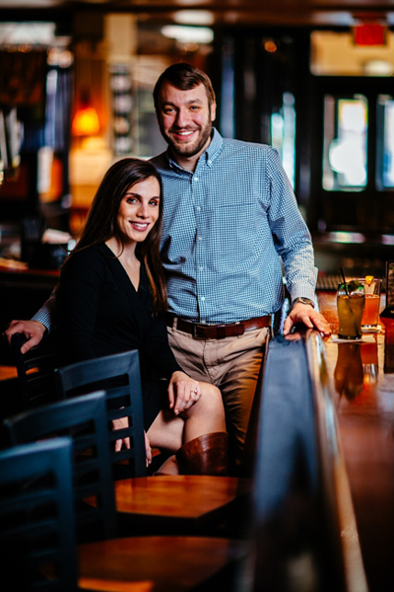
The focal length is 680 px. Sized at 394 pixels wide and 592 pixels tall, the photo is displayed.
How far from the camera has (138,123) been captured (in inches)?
402

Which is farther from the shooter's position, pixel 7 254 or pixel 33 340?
pixel 7 254

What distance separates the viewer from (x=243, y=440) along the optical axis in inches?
93.4

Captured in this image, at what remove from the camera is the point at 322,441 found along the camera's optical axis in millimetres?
1211

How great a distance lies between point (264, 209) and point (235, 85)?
7146 mm

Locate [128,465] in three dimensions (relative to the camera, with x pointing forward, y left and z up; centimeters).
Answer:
(194, 19, -48)

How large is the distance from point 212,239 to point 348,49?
12317 millimetres

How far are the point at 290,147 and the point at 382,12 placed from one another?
80.3 inches

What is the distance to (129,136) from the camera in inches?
397

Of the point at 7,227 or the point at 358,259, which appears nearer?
the point at 358,259

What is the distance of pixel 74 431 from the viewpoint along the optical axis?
184 centimetres

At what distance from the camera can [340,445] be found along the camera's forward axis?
1.58m

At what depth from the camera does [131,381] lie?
6.04 ft

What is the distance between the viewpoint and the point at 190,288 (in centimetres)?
251

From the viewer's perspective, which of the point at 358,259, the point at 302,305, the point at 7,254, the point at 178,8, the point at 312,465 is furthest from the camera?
the point at 178,8

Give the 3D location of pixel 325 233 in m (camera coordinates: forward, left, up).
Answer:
(6.84, -1.29, 0.63)

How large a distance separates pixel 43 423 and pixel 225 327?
123cm

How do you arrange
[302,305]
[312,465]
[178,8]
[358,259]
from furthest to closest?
[178,8]
[358,259]
[302,305]
[312,465]

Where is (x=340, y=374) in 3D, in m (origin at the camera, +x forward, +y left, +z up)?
(1.77, -0.37, -0.20)

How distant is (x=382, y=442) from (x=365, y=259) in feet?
15.5

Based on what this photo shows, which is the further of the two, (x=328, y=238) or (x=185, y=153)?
(x=328, y=238)

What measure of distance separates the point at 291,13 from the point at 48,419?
26.3ft

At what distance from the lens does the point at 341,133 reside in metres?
9.46
